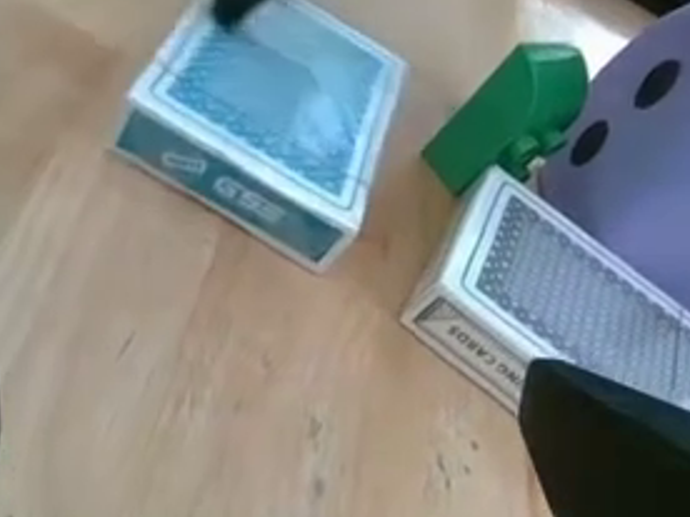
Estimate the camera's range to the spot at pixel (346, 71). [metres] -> It's 0.251 m away.
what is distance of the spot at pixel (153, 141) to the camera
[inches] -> 7.8 in or so.
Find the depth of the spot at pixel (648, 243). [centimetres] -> The depth is 26.5 cm.
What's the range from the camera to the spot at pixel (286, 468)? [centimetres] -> Somewhere near 17.4 cm.
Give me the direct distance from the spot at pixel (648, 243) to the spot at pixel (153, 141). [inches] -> They're about 6.1 in apart.
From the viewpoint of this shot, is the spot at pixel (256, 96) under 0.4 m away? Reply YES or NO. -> YES
